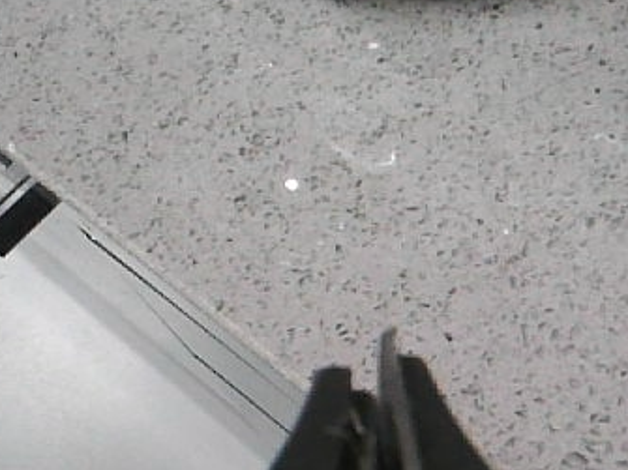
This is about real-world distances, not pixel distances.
Pixel (177,440) is how far from pixel (8,358)?
Answer:
about 9.9 in
How far apart are pixel (4,414) and pixel (555,197) in real space, point to point?
Answer:
about 38.9 in
i need the depth for pixel (83,156)
Answer:
about 13.1 in
Estimate the distance between the camera and pixel (617,283).
Answer:
about 10.8 in
